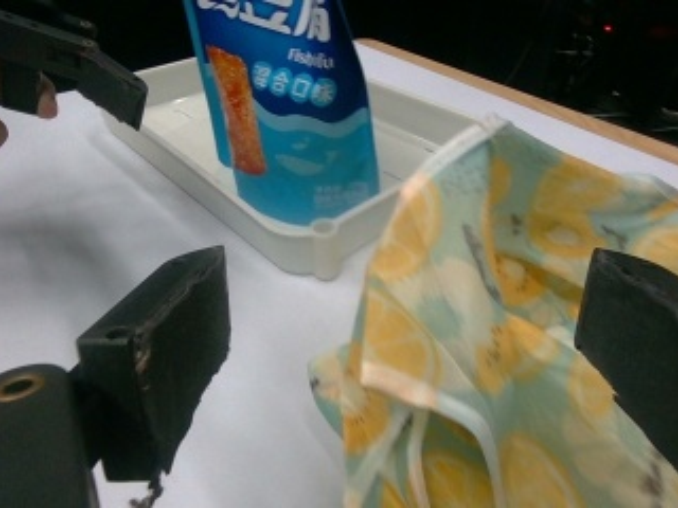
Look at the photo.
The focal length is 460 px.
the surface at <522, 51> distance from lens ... 58.4 inches
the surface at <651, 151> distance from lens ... 17.3 inches
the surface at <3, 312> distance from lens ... 10.7 inches
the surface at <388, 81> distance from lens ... 21.0 inches
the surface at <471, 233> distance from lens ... 6.3 inches
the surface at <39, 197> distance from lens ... 14.2 inches
